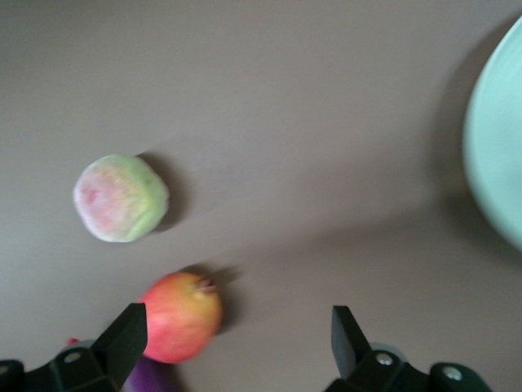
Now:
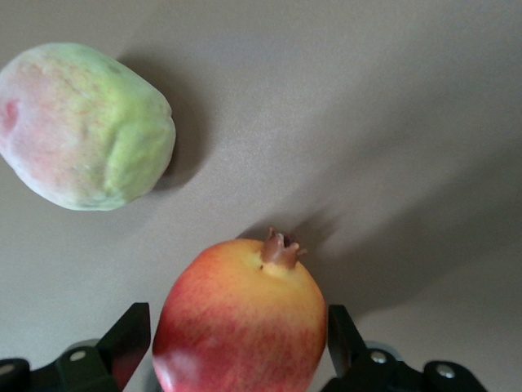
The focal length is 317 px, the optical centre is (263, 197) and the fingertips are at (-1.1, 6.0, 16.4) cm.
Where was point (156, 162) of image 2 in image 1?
[154, 226]
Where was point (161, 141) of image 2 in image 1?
[159, 217]
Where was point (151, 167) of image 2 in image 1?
[151, 228]
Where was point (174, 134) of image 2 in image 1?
[167, 210]
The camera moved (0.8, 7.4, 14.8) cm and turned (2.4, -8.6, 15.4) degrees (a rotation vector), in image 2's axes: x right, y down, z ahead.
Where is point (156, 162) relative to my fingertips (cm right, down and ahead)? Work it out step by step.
Match in image 1: (154, 226)
Lens distortion: small
With the camera's turn undone = (154, 226) rotated by (-2.4, 8.6, -15.4) degrees = (217, 259)
Shift in y = 259 − 162 = 97 px
Pixels from centre = 259 − 197 = 62 px
Depth = (focal length × move down − pixels from centre × move ahead) / shift = (317 × 7.4 − 62 × 14.8) / 97 = (2345.8 − 917.6) / 97 = 1428.2 / 97 = 14.7 cm
Right of the camera = (x − centre x) × depth / focal length = (156 − 263) × 14.7 / 317 = -5.0 cm
Down from the camera = (y − centre y) × depth / focal length = (162 − 197) × 14.7 / 317 = -1.6 cm
Offset = (right, down, depth) − fingertips = (-5.0, -1.6, 14.7) − (-1.1, 6.0, 16.4) = (-3.9, -7.6, -1.7) cm
Would closing now pinch that exact spot? no
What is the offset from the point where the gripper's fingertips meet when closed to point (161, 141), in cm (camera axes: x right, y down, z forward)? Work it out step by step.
Match in image 1: (159, 217)
Lens distortion: small
With the camera's turn undone = (159, 217) rotated by (-2.4, 8.6, -15.4) degrees = (219, 249)
Shift in y = 249 − 141 = 108 px
Pixels from centre = 249 − 197 = 52 px
Depth = (focal length × move down − pixels from centre × move ahead) / shift = (317 × 7.4 − 52 × 14.8) / 108 = (2345.8 − 769.6) / 108 = 1576.2 / 108 = 14.6 cm
Right of the camera = (x − centre x) × depth / focal length = (161 − 263) × 14.6 / 317 = -4.7 cm
Down from the camera = (y − centre y) × depth / focal length = (141 − 197) × 14.6 / 317 = -2.6 cm
Offset = (right, down, depth) − fingertips = (-4.7, -2.6, 14.6) − (-1.1, 6.0, 16.4) = (-3.6, -8.6, -1.8) cm
Would closing now pinch that exact spot? no
